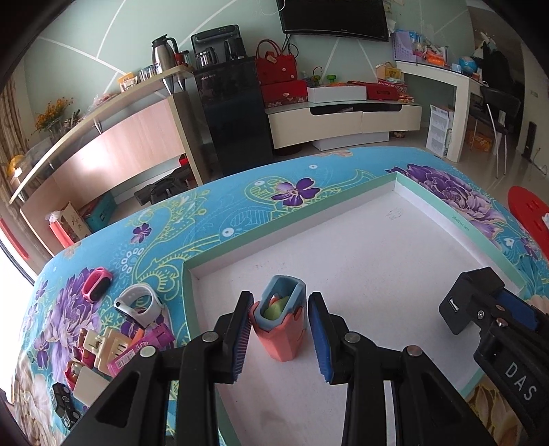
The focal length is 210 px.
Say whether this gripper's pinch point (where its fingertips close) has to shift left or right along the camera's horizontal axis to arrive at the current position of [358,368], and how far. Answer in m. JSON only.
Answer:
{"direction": "right", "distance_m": 0.028}

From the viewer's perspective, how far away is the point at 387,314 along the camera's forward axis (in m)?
0.15

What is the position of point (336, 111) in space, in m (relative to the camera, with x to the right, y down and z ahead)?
(0.366, -0.826, 1.114)

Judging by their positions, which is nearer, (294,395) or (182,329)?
(294,395)

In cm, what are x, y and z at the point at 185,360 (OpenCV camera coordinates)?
(-3.3, 4.2, 6.1)

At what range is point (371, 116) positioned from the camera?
3.788 ft

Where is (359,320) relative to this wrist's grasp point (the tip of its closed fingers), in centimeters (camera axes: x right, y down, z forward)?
(6.7, 2.9, 2.6)

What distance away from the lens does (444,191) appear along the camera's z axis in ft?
0.80

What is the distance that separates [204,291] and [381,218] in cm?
21.4

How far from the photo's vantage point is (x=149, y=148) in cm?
105.4

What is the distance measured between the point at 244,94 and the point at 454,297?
116.1cm

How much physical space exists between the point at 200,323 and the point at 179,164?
1.48 meters

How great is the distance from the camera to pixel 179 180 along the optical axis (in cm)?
108.1

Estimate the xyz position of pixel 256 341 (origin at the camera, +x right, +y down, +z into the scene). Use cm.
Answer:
(-1.8, 8.2, 16.0)

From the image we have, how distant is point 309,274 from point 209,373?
147 millimetres

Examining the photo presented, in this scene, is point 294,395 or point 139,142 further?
point 139,142

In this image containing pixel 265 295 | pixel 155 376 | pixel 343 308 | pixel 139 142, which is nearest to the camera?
pixel 155 376

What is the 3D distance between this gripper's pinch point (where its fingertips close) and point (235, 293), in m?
0.08

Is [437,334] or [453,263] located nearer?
[437,334]

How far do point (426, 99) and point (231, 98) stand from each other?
1.92m

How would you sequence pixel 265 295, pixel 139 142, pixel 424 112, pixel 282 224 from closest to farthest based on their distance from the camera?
pixel 265 295 < pixel 282 224 < pixel 139 142 < pixel 424 112

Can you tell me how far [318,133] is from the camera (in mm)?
1180

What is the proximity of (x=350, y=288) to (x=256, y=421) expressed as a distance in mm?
137

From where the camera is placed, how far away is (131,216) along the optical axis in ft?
1.10

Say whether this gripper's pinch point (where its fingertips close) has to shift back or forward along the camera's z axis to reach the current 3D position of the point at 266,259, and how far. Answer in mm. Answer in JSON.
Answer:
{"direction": "forward", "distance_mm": 86}

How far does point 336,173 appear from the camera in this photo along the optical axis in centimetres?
30.2

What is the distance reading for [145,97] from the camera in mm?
963
